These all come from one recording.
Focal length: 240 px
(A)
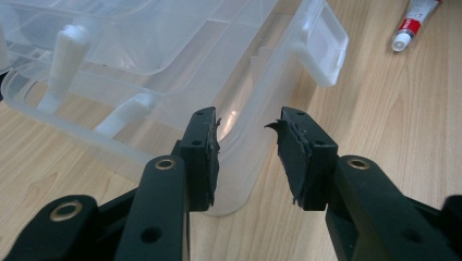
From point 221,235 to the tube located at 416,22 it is 12.7 inches.
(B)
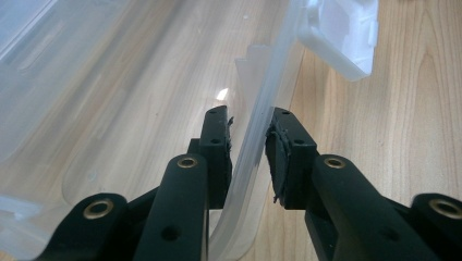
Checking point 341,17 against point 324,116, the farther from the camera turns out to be point 324,116.
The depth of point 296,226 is 6.1 inches.
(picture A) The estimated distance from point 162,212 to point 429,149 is 9.5 inches.
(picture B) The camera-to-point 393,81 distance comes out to 7.4 inches.
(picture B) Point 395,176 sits 6.2 inches from the camera.
